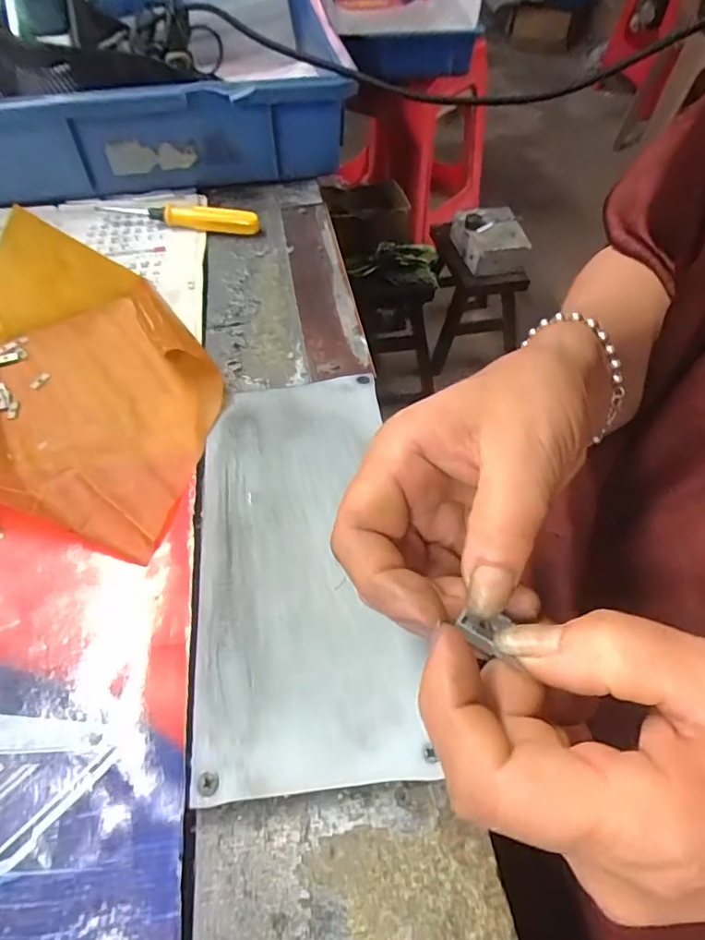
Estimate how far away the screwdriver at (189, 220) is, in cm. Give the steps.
Edge pixels: (98, 208), (260, 224)
Physical size parallel to the image plane ≈ 12.5 cm
Apparent size = √((260 − 98)² + (224 − 208)²) = 163 px
Focal length ≈ 550 px
Distance = focal length × physical size / apparent size = 550 × 12.5 / 163 = 42.2 cm
